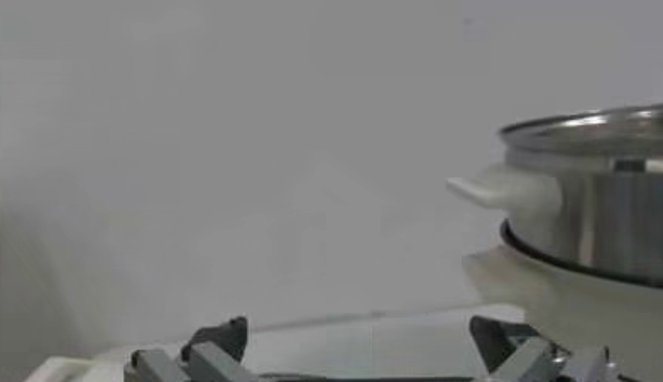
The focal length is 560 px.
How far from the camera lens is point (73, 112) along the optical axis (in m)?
0.62

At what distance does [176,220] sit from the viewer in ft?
2.12

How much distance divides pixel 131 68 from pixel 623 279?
1.744 ft

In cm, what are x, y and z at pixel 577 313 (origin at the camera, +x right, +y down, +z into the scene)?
(13.3, 6.6, 30.1)

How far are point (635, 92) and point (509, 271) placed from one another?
1.373 feet

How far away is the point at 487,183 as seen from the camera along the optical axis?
12.92 inches

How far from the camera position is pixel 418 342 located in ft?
1.92

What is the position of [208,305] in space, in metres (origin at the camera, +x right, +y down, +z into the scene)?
(-0.147, 0.137, 0.665)

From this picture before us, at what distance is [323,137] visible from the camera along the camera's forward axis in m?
0.64

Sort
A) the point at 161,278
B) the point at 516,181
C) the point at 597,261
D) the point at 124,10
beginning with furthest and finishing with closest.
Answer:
the point at 161,278 > the point at 124,10 > the point at 516,181 > the point at 597,261

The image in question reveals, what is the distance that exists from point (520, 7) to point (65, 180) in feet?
1.80

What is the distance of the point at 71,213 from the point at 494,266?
49.5 cm

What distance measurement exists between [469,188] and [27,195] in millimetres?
527

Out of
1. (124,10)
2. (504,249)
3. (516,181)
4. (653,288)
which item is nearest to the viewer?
(653,288)

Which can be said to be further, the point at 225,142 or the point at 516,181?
the point at 225,142

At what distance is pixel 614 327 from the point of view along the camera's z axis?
11.19 inches

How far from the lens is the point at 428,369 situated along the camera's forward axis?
524 millimetres

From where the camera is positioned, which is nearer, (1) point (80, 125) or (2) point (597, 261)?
(2) point (597, 261)

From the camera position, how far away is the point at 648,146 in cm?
26.1

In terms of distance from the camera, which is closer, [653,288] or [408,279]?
[653,288]

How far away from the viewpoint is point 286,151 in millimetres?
637

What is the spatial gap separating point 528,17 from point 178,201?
44.6 centimetres

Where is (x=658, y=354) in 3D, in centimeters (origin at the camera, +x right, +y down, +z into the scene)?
(15.9, 7.9, 26.9)
